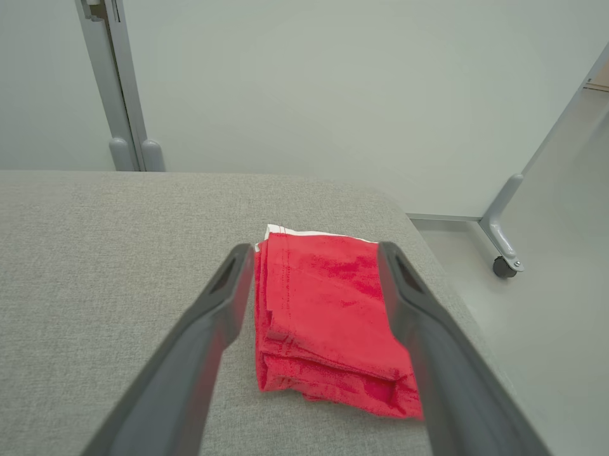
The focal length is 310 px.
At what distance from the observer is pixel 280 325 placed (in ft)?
0.67

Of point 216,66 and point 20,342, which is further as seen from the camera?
point 216,66

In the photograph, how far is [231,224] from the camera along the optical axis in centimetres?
35.2

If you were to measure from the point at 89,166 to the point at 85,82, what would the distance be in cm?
20.0

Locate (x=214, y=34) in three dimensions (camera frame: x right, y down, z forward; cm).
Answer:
(-16.8, -36.4, 57.6)

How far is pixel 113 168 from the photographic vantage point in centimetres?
72.8

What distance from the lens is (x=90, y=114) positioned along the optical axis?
2.109 feet

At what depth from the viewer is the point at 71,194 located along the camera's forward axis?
35.0 cm

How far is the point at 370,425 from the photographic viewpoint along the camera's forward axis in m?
0.23

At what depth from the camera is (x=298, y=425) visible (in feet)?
0.71

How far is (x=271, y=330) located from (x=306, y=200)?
0.787 feet

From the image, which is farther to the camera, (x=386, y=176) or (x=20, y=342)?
(x=386, y=176)

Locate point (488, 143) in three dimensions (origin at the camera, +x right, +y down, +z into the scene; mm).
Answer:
(480, -221, 809)

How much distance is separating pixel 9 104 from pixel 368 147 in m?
0.78

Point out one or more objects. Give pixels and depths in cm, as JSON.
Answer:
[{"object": "caster", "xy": [504, 266], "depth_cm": 92.4}, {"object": "pale floor", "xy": [596, 317], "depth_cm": 87.1}, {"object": "folded garment", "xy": [323, 310], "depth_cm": 23.9}]

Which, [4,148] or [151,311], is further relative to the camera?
[4,148]

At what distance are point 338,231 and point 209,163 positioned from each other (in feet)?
1.63

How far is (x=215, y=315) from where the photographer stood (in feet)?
0.26
